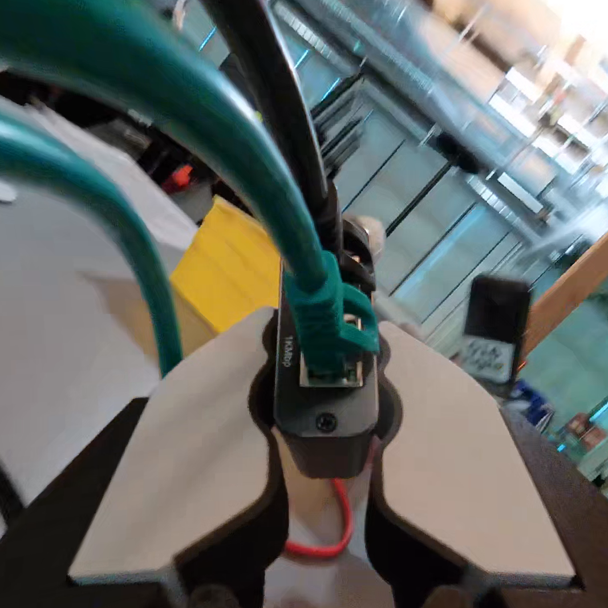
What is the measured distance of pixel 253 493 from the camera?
7.2cm

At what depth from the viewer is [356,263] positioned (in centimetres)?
11.0

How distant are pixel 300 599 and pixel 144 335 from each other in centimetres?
22.3

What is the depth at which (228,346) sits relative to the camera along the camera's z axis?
11.2 cm

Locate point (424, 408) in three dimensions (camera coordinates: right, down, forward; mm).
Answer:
(24, 21, 88)

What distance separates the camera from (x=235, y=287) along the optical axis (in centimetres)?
47.2

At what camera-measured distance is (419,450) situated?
3.08 inches

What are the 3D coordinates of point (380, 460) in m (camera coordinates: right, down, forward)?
(0.014, 0.028, 0.077)

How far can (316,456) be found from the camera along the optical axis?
102mm

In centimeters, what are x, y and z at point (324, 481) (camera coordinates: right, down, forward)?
(1.8, 14.9, 36.4)

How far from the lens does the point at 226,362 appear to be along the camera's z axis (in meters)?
0.106

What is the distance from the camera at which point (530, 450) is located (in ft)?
0.252

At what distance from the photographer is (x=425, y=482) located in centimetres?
7.1
